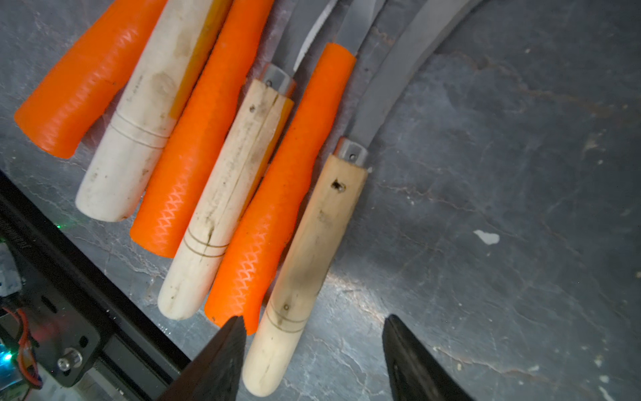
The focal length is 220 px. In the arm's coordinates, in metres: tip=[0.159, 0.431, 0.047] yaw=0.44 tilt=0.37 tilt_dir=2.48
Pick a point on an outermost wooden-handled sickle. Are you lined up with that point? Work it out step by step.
Outermost wooden-handled sickle: at (308, 250)
Where the gripper would land: (326, 285)
Gap right in the picture ≈ -0.006 m
Gap up in the picture ≈ 0.027 m
Picture right, in the arm's axes = (cos(yaw), sin(yaw)) = (cos(0.44), sin(0.44)) = (0.905, 0.426)
Picture up, in the arm's axes = (-sin(yaw), cos(yaw)) = (-0.426, 0.905)
Move = gap right × picture right + gap up × picture up = -0.006 × (0.905, 0.426) + 0.027 × (-0.426, 0.905) = (-0.017, 0.022) m
New position = tip + move = (0.159, 0.431) + (-0.017, 0.022) = (0.142, 0.453) m
Distance to move = √((-0.017)² + 0.022²) = 0.028 m
Lined up (within 0.02 m)? 0.028 ≥ 0.02, so no
